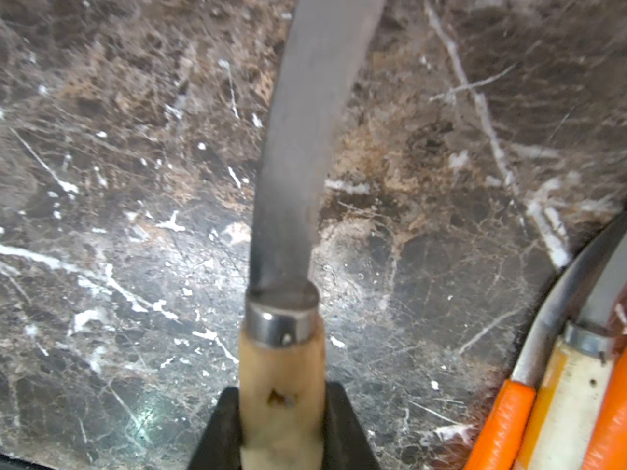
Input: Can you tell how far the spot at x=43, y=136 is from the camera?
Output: 5.9 in
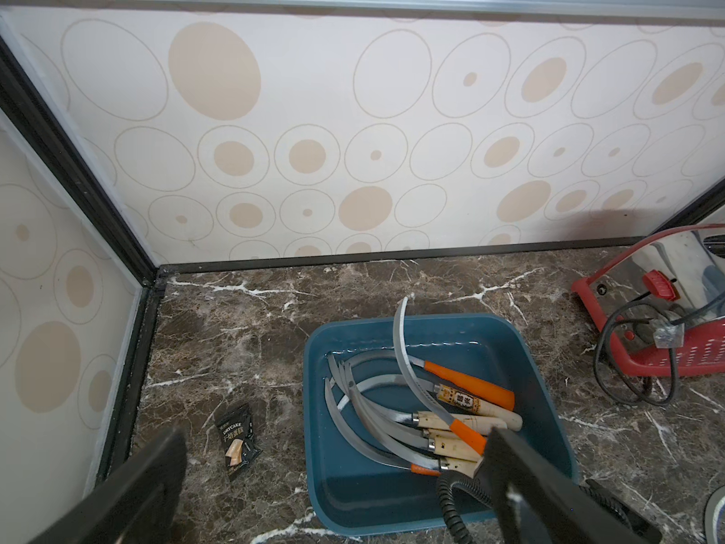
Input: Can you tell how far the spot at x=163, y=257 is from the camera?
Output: 22.6 in
